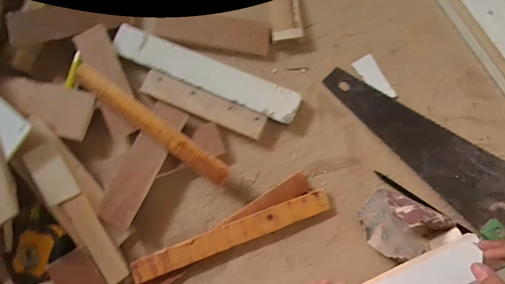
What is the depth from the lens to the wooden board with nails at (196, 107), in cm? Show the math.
Opposite edges: (144, 79), (262, 129)
Real size across the view ≈ 20.4 cm
Size in pixels = √((262 - 144)² + (129 - 79)²) = 128 px
Focal length ≈ 300 px
Depth = focal length × real size / size in pixels = 300 × 20.4 / 128 = 47.8 cm
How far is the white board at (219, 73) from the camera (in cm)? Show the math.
Opposite edges: (115, 37), (296, 110)
Real size across the view ≈ 31.7 cm
Size in pixels = √((296 - 115)² + (110 - 37)²) = 195 px
Depth = focal length × real size / size in pixels = 300 × 31.7 / 195 = 48.8 cm
